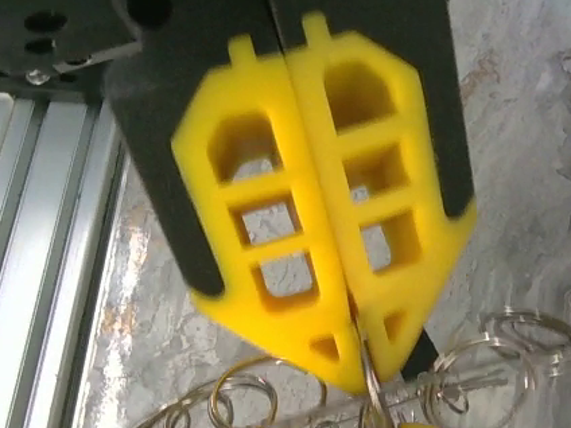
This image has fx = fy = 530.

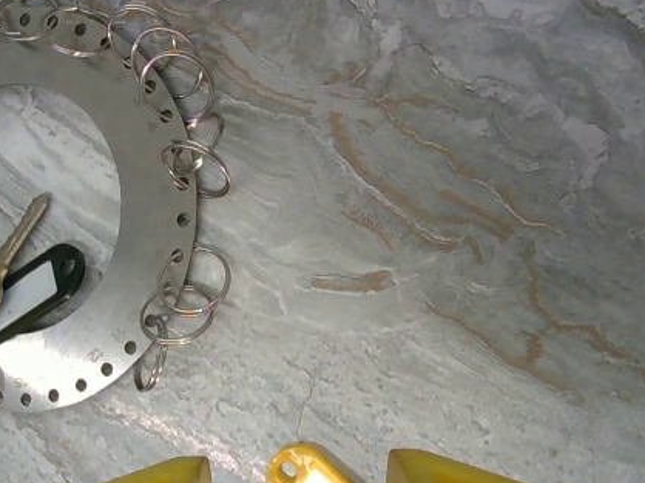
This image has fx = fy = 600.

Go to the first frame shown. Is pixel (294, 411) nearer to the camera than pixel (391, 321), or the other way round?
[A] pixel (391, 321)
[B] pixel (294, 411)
[A]
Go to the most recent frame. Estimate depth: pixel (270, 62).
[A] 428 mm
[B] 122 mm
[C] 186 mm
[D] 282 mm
[C]
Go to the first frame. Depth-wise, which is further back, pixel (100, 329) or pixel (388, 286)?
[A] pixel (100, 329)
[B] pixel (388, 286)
[A]
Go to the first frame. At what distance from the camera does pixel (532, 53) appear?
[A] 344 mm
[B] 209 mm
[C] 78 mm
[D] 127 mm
[A]
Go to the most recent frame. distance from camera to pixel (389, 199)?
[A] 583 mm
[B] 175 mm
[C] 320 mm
[B]
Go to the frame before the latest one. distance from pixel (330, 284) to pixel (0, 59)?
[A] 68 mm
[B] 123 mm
[A]
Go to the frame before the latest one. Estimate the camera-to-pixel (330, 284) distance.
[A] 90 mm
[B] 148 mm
[A]
